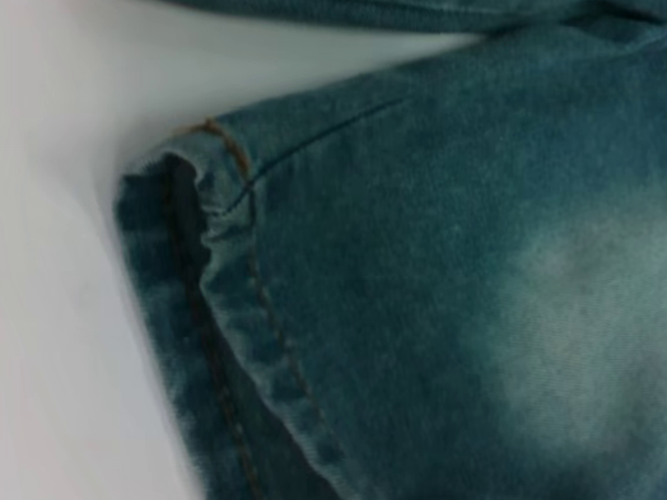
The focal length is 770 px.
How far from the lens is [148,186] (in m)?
0.196

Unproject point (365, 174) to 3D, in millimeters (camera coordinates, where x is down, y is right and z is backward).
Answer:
(-23, 10, -234)

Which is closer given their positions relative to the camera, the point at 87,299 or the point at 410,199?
the point at 87,299

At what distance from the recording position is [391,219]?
0.768 ft

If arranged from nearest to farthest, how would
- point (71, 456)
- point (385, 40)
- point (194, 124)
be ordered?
point (71, 456), point (194, 124), point (385, 40)

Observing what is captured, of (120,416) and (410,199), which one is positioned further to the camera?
(410,199)

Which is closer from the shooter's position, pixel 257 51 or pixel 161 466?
pixel 161 466

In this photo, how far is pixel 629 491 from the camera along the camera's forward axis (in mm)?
259

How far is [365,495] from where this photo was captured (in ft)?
0.696

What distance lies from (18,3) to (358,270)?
0.363ft

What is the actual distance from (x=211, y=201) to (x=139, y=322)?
0.118 feet

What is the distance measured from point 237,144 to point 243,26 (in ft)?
0.122

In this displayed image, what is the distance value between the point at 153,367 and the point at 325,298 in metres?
0.053

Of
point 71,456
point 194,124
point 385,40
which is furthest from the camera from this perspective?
point 385,40

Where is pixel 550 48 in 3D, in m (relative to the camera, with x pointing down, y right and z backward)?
(-0.071, 0.076, -0.273)

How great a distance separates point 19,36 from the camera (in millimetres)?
185

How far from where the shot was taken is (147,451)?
7.17 inches

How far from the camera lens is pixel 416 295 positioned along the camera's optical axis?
0.233 m

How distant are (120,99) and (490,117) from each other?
125 millimetres

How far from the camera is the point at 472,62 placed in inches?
10.33

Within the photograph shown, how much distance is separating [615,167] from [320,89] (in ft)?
0.409

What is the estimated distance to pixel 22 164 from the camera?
0.180 metres

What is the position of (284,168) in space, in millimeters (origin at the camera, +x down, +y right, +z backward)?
(-23, -14, -217)
